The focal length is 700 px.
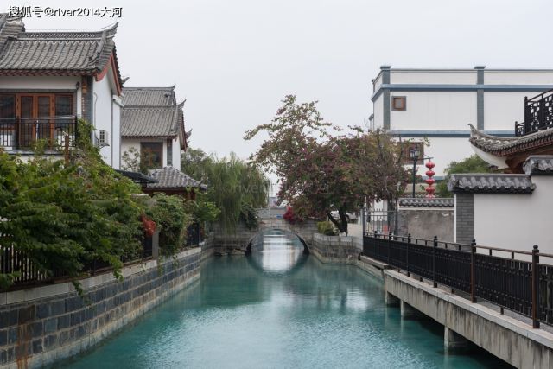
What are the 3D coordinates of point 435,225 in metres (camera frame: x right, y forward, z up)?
(5.04, 22.25, -1.29)

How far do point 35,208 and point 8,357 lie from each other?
2.05m

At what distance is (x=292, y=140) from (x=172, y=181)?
332 inches

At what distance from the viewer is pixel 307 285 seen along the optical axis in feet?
84.3

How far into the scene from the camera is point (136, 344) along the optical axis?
43.1 ft

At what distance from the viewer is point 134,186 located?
1473 centimetres

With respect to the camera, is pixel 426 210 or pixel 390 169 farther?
pixel 390 169

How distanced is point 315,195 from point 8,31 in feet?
57.6

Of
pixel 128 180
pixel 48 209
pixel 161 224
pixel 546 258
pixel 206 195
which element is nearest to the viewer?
pixel 48 209

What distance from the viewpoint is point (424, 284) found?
13.2 m

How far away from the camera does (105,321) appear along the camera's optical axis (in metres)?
13.1

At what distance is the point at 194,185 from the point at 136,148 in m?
5.76

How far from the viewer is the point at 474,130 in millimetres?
18141

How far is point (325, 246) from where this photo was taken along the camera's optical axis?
3616cm

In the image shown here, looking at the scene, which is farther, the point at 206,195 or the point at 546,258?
the point at 206,195

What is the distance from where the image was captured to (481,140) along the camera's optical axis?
17.5 m

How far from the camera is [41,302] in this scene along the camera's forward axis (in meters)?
9.97

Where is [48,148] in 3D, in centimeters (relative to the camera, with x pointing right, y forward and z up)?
(-586, 1803, 93)

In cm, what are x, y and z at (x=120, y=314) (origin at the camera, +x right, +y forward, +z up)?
(-318, 1430, -265)

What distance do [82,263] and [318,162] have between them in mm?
23566

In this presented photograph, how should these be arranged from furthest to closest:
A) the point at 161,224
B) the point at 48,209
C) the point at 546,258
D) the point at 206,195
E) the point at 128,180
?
the point at 206,195, the point at 161,224, the point at 128,180, the point at 546,258, the point at 48,209

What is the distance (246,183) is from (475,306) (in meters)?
32.6

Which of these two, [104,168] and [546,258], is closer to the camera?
[546,258]
